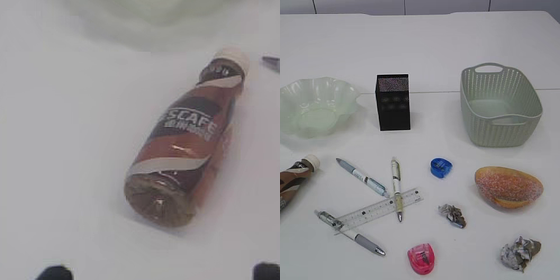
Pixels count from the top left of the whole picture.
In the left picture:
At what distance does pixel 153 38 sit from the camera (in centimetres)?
54.8

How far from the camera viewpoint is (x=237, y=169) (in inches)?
17.30

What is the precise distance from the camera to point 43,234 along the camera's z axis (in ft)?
1.34

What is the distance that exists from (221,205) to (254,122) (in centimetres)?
9.0

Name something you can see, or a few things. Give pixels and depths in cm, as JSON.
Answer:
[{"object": "coffee", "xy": [184, 144], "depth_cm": 38.3}]

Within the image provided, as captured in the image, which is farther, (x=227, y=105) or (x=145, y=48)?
(x=145, y=48)

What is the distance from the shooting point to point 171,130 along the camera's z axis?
394 mm

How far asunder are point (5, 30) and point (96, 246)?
0.27 m

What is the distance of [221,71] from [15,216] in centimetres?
19.8

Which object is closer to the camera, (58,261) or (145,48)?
(58,261)

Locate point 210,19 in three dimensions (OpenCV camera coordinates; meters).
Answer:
(0.072, -0.122, 0.563)

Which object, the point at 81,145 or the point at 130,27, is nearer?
the point at 81,145

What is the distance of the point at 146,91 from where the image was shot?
501 millimetres

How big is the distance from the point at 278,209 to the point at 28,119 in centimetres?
22.5

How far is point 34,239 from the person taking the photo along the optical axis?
1.338ft

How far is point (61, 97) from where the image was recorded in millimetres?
501

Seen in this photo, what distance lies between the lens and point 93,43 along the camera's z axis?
1.795 ft

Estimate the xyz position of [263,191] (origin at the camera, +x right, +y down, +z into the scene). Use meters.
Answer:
(0.096, 0.040, 0.425)
